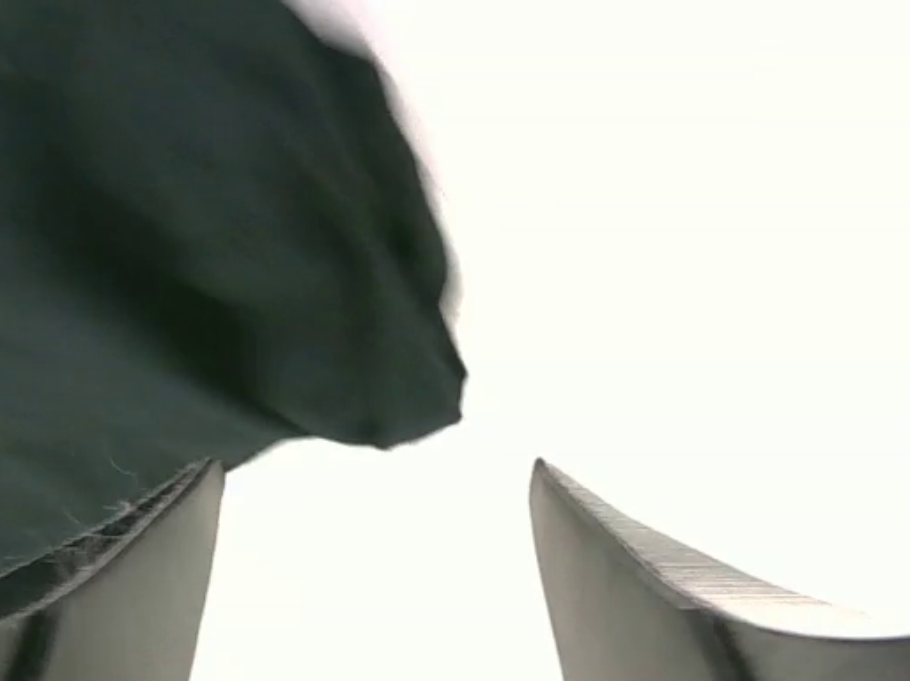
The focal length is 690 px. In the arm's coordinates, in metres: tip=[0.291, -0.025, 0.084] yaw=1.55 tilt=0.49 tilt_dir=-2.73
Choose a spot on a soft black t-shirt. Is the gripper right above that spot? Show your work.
Soft black t-shirt: at (131, 244)
Where the gripper would land: (424, 362)
Gap right in the image ≈ -0.090 m
Gap up in the image ≈ 0.033 m
Image right, in the arm's axes = (cos(yaw), sin(yaw)) = (cos(1.55), sin(1.55)) = (0.021, 1.000)
Image up, in the arm's axes = (-sin(yaw), cos(yaw)) = (-1.000, 0.021)
Move = gap right × image right + gap up × image up = -0.090 × (0.021, 1.000) + 0.033 × (-1.000, 0.021) = (-0.035, -0.089) m
New position = tip + move = (0.291, -0.025) + (-0.035, -0.089) = (0.256, -0.114) m
Length of the move = √((-0.035)² + (-0.089)²) = 0.096 m
Lined up (within 0.02 m)? 0.096 ≥ 0.02, so no
